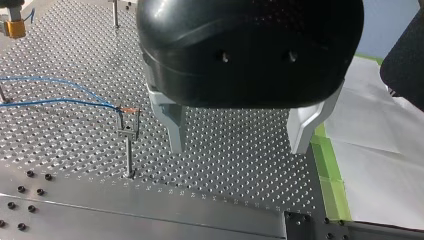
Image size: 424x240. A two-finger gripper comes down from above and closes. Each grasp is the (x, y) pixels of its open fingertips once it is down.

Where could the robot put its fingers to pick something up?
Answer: [[105, 114], [149, 132]]

